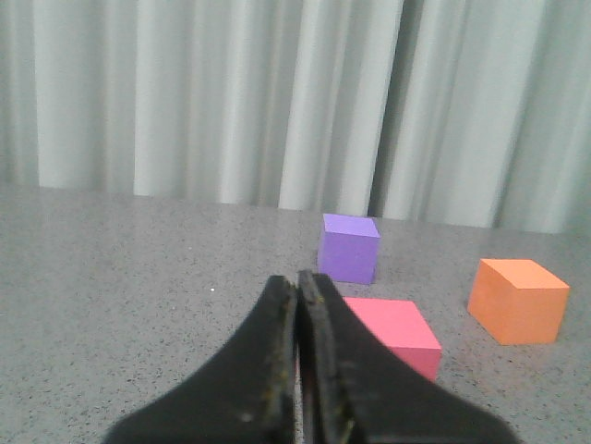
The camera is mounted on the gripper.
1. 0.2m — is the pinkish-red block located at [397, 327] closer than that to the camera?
No.
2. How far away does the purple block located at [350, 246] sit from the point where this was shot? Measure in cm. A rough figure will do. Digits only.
50
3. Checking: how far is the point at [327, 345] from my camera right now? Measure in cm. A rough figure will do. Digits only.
8
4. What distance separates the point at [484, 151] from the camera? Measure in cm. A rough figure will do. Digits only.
73
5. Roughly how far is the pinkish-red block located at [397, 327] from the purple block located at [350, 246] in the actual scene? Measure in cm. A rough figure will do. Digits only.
18
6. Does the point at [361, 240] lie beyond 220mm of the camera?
Yes.
